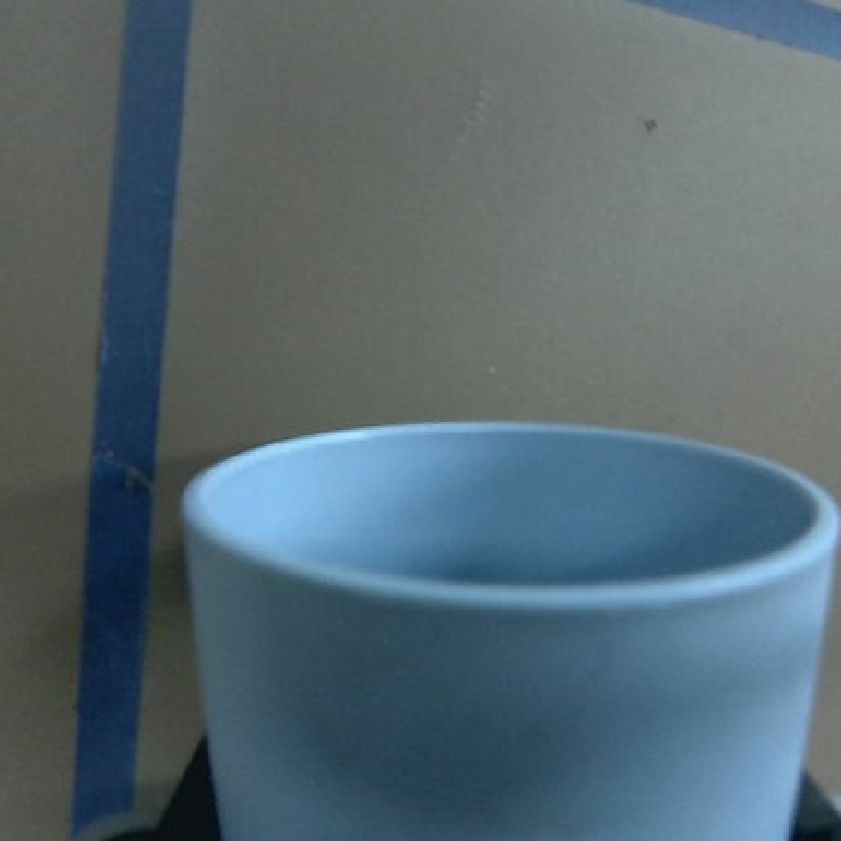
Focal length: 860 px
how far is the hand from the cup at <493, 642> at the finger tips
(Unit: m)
~0.077 m

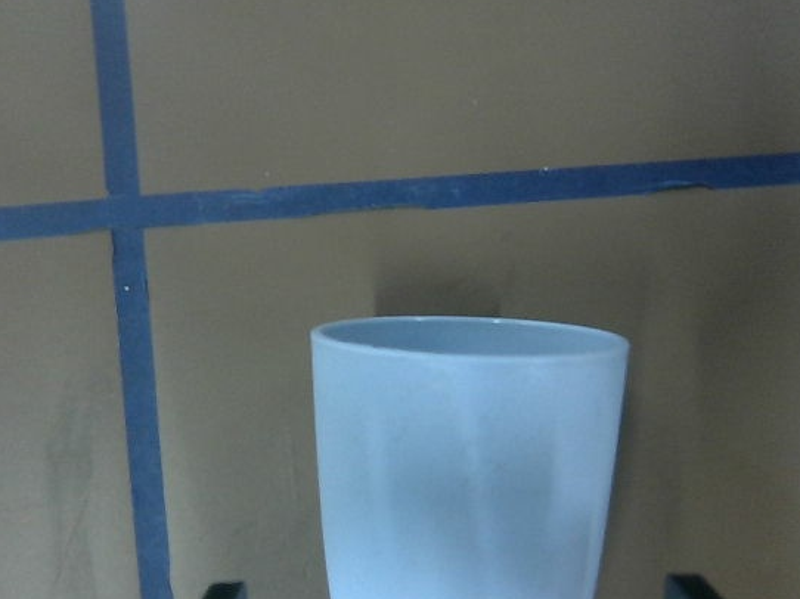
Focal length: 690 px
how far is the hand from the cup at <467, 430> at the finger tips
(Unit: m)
~0.039 m

